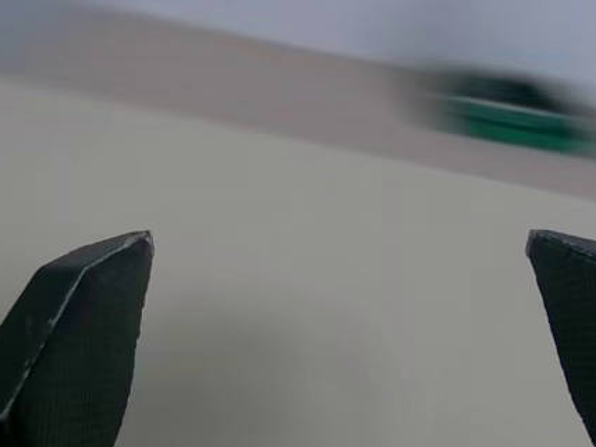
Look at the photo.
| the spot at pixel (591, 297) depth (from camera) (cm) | 8.2 |
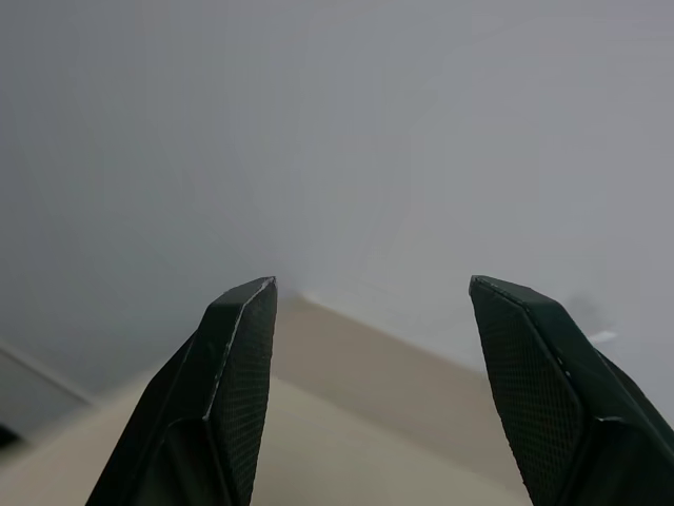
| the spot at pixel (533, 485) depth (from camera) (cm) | 7.1 |
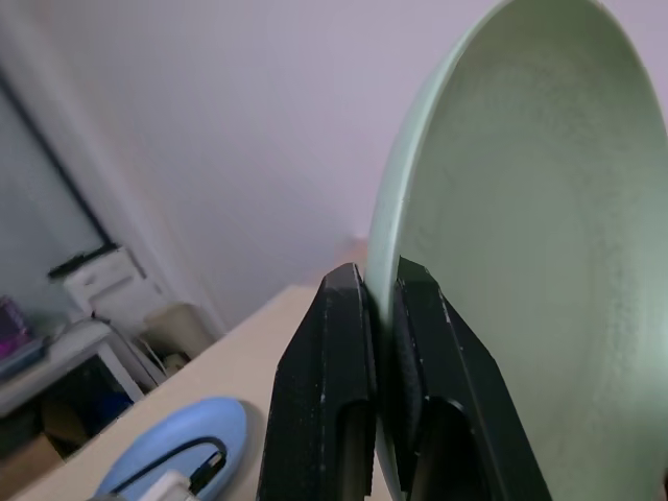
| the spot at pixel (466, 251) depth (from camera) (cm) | 12.4 |
